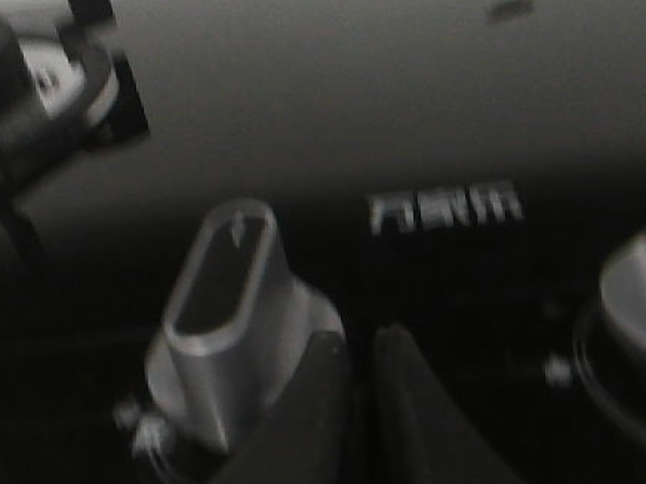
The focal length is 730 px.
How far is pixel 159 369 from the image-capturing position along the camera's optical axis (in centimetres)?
16.1

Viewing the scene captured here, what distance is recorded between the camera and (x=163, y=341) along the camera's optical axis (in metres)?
0.164

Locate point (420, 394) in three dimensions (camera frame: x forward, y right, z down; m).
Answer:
(0.085, 0.011, 0.017)

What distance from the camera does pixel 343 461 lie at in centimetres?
7.9

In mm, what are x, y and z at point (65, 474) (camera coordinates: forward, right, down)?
(171, -56, 51)

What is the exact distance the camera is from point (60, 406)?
188mm

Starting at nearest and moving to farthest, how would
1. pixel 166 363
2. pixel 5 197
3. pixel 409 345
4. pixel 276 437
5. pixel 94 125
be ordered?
pixel 276 437 → pixel 409 345 → pixel 166 363 → pixel 5 197 → pixel 94 125

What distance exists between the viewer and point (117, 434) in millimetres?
177

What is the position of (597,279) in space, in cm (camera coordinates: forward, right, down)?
(19.0, 7.2, 1.0)

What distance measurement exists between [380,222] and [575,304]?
6.6 centimetres

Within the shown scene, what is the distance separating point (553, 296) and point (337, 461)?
12.9 centimetres

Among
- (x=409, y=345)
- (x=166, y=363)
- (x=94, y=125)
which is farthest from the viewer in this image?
(x=94, y=125)

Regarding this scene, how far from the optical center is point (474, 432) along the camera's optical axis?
7.6 cm

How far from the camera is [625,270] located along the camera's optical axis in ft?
0.534

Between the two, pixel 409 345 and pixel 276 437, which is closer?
pixel 276 437

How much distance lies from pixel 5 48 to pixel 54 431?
0.196 metres

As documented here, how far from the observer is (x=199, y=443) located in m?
0.161

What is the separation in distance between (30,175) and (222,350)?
0.572ft

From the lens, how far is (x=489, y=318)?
18.6 cm

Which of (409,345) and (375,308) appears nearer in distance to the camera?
(409,345)

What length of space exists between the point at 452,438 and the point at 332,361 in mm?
27

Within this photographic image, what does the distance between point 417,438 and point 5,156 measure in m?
0.241
